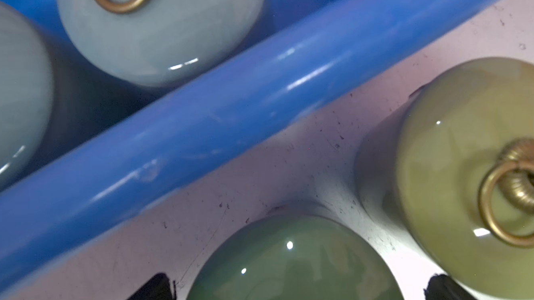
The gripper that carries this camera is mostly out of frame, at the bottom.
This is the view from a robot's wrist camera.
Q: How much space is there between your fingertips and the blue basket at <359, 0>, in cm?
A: about 8.8 cm
